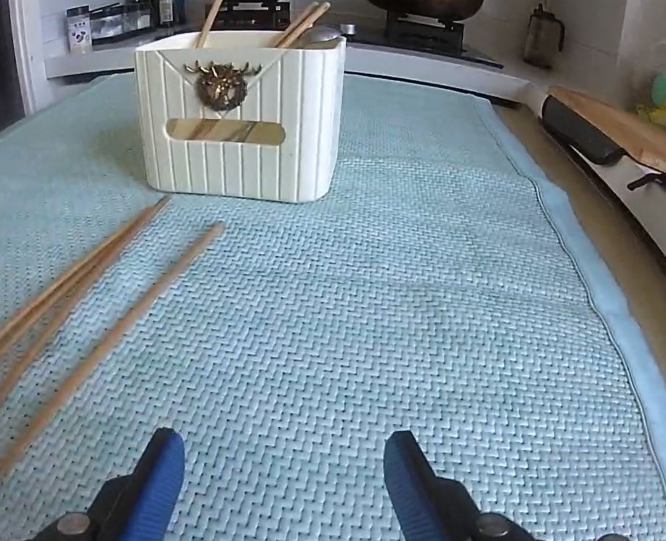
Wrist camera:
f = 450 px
Figure out whether the spot at (636,231) or the spot at (74,76) is nearer the camera. -> The spot at (636,231)
Figure out whether the spot at (463,110) or the spot at (115,13) is nearer the camera. -> The spot at (463,110)
Figure out whether the spot at (345,439) or the spot at (44,292) is nearer the camera. -> The spot at (345,439)
I want to know how far the spot at (175,265) is from the camera. [cm] -> About 26.6 cm
What is the distance between the spot at (44,292) and the spot at (175,265), measured point to point, in cm? -> About 8.7 cm
